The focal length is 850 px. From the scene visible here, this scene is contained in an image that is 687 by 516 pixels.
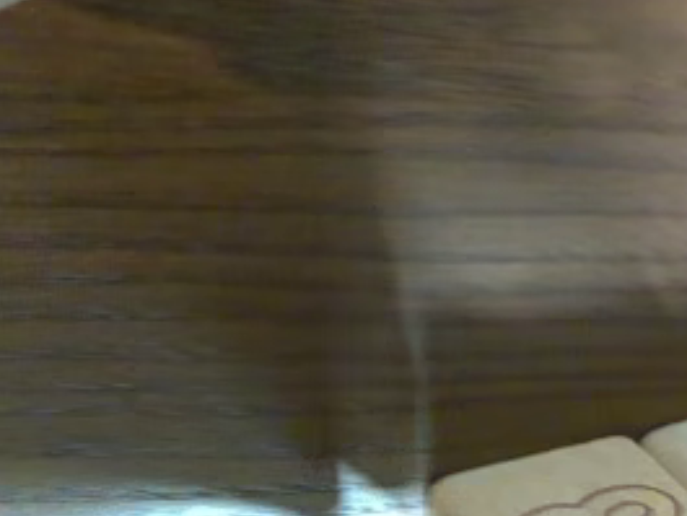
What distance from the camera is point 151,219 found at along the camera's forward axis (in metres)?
0.088

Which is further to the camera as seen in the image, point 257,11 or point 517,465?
point 517,465

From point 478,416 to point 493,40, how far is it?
45mm

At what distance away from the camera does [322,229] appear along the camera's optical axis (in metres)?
0.093

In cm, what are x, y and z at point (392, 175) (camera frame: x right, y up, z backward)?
(0.6, 0.9, -9.3)

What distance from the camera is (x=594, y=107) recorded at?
0.315 ft

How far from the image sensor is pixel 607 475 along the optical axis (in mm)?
101

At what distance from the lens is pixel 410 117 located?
9.1cm

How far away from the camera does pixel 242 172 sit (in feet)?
0.293

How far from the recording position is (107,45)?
0.083m

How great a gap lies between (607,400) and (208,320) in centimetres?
5.3

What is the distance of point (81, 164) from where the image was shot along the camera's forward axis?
8.5 centimetres

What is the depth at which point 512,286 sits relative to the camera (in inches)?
3.94

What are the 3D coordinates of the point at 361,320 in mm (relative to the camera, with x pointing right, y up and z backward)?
(2, -7, -97)

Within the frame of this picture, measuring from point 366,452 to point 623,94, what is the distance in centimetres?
5.2

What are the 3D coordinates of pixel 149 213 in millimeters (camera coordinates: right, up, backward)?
(-20, 4, -88)

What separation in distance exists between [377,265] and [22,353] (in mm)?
39

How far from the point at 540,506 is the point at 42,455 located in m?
0.056
